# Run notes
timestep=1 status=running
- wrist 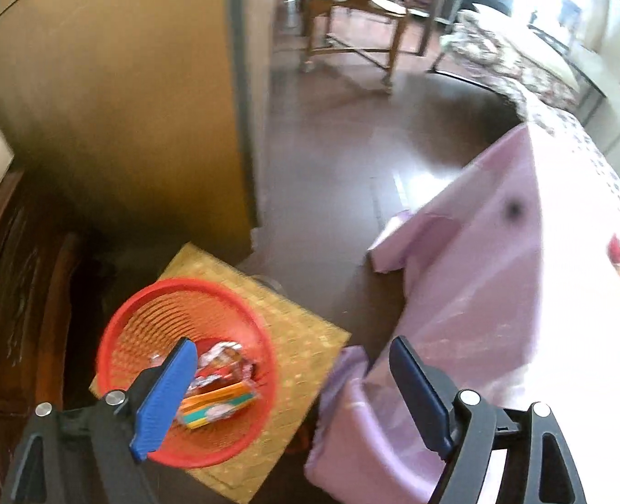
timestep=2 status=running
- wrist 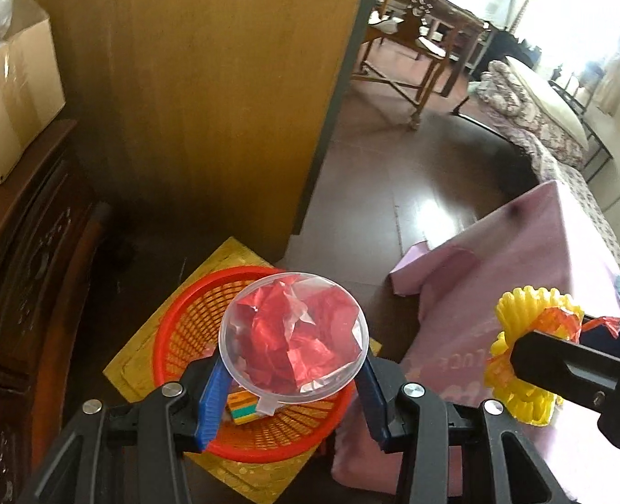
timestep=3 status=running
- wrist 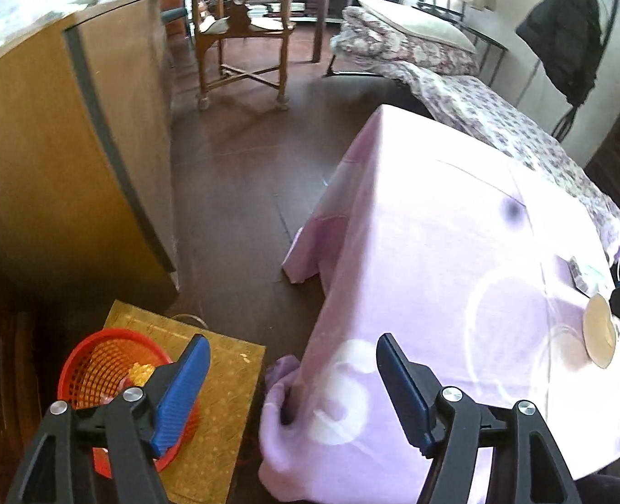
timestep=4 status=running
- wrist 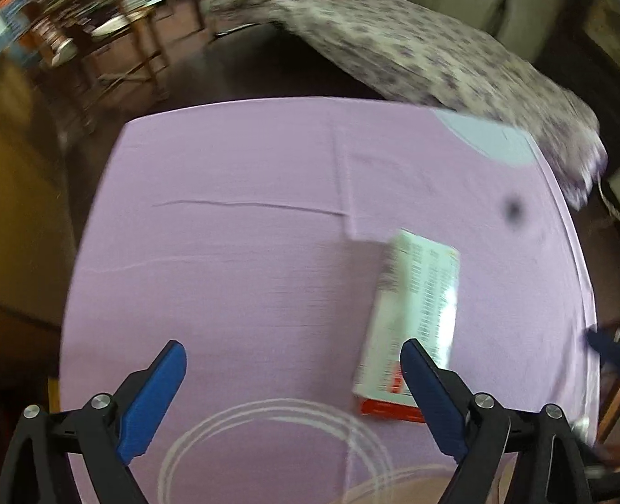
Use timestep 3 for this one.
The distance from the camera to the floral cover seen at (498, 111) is 106.1 cm.
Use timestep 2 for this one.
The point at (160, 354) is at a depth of 23.7 cm.
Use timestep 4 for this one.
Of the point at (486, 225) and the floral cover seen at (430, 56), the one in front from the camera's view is the point at (486, 225).
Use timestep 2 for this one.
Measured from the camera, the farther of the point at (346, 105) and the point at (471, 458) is the point at (346, 105).
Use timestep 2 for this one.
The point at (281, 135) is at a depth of 40.5 cm.
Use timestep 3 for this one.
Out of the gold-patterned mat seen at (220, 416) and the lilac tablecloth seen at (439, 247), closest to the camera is the lilac tablecloth.
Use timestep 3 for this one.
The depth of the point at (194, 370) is 9.2 cm.
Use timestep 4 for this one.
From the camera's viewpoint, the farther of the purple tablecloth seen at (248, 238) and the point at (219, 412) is the purple tablecloth seen at (248, 238).
